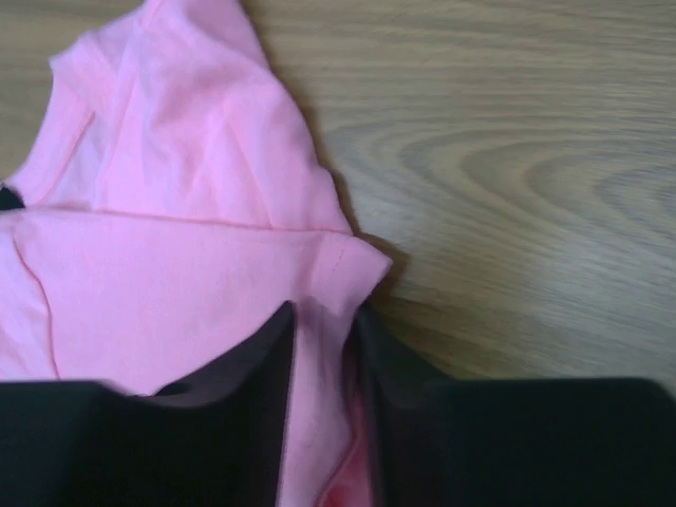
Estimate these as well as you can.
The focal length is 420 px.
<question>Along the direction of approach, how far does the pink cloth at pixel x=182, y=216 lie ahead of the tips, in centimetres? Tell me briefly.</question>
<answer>It's 4.3 cm.</answer>
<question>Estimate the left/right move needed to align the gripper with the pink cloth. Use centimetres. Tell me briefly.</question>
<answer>I'd say 6.0 cm to the left.</answer>
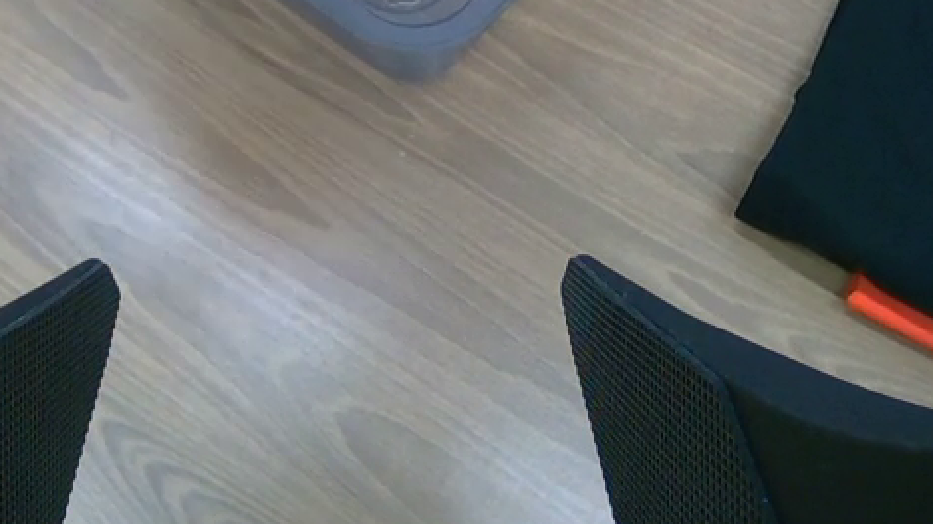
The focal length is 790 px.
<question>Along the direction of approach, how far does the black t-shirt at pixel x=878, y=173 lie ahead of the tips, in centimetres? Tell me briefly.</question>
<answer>It's 14.0 cm.</answer>
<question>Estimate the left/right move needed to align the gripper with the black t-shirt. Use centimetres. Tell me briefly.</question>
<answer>I'd say 23.5 cm to the right.</answer>
